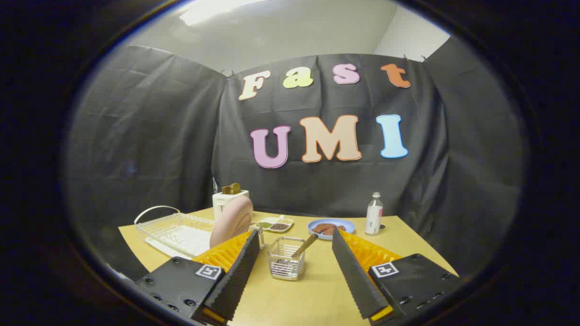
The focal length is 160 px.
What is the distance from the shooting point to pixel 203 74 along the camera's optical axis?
0.92 metres

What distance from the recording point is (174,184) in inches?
30.03

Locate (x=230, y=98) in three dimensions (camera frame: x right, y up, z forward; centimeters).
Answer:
(-50.4, 62.0, 113.5)

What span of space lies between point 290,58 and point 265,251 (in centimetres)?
154.6

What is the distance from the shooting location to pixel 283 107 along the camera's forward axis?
1052 millimetres

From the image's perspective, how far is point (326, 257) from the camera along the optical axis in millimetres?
369

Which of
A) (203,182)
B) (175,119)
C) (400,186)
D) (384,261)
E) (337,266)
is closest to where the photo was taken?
(384,261)

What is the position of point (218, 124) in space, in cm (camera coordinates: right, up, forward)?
(-57.5, 35.7, 113.3)

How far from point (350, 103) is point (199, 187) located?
119.7 cm

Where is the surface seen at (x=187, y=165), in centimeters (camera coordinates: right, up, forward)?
(-67.9, -0.6, 87.5)

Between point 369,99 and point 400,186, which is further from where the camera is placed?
point 369,99

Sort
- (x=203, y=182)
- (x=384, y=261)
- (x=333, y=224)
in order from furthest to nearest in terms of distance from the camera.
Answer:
1. (x=203, y=182)
2. (x=333, y=224)
3. (x=384, y=261)

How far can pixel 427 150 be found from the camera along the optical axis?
2.043 ft

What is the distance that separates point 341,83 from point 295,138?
1.853 ft

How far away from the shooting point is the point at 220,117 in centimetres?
112.5

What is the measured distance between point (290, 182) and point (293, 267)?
2.389 ft

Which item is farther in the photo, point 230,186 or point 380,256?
point 230,186

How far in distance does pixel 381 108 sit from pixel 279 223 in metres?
0.95

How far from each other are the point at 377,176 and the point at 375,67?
0.92m

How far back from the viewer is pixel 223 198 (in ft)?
2.07

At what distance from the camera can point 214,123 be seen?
1093mm

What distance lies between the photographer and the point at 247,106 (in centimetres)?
115.4
